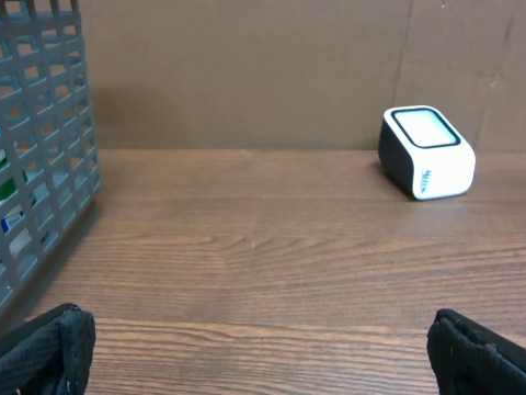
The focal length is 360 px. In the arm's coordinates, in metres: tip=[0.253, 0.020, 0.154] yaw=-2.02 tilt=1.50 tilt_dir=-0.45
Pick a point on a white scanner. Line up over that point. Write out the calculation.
White scanner: at (429, 151)
Where the gripper would land: below the image
Error right in the image ≈ 0.217 m
Error up in the image ≈ 0.350 m
Image right, in the arm's axes = (cos(yaw), sin(yaw)) = (cos(-2.02), sin(-2.02)) = (-0.434, -0.901)
Image up, in the arm's axes = (-sin(yaw), cos(yaw)) = (0.901, -0.434)
Move = error right × image right + error up × image up = 0.217 × (-0.434, -0.901) + 0.350 × (0.901, -0.434) = (0.221, -0.347) m
New position = tip + move = (0.253, 0.020) + (0.221, -0.347) = (0.474, -0.327) m
Distance to move = √(0.221² + (-0.347)²) = 0.411 m
Already lined up (within 0.02 m)? 0.411 ≥ 0.02, so no
